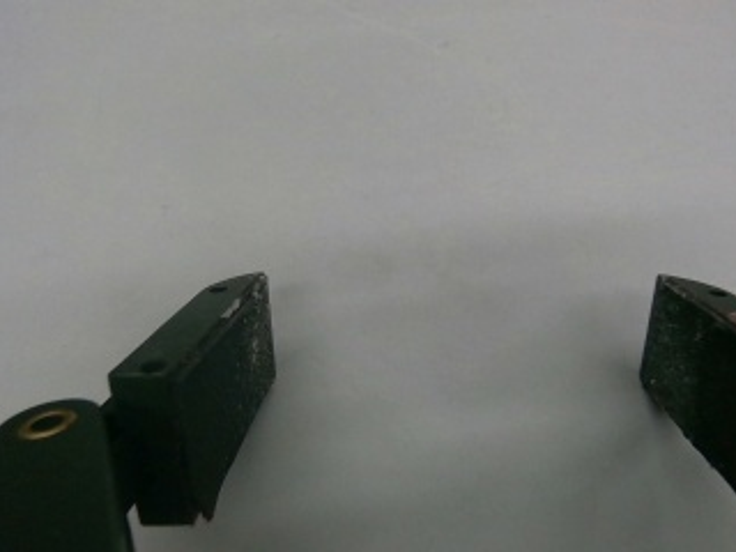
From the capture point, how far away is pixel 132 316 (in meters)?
0.121

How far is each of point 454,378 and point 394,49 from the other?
0.349 ft

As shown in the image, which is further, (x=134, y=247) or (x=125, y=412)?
(x=134, y=247)

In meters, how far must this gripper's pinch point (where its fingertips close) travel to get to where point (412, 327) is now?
0.010

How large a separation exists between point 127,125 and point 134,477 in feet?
0.379

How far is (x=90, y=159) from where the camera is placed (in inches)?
5.71

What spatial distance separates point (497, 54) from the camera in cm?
15.2

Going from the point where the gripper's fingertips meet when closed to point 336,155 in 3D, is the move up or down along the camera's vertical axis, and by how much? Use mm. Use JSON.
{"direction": "up", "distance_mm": 41}

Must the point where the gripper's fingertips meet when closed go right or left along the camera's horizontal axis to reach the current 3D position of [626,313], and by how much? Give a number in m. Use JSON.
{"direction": "right", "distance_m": 0.040}

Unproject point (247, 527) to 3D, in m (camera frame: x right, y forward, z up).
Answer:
(-0.023, 0.098, -0.049)

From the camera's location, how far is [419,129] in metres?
0.140

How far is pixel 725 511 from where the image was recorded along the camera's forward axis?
0.090 m

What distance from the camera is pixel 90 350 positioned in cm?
11.8

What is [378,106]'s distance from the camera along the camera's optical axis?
14.6cm

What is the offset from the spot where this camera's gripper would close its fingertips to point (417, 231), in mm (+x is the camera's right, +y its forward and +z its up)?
(-7, 13, 19)

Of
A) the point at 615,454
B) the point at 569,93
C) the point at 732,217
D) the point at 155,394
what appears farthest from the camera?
the point at 569,93

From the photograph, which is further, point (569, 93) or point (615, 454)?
point (569, 93)

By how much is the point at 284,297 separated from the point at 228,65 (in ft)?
0.277

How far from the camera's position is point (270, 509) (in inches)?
3.90

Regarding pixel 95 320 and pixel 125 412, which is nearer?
pixel 125 412

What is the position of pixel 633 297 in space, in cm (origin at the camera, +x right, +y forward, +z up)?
(6.2, 11.1, -0.5)

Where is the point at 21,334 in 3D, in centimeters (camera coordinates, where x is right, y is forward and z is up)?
(-8.0, 12.2, -1.4)

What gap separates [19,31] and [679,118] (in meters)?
0.211

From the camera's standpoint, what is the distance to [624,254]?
11.6cm

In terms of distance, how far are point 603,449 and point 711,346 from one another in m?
0.036

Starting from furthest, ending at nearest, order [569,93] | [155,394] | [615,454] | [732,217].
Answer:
[569,93], [732,217], [615,454], [155,394]

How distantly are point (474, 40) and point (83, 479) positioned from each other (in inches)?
6.06
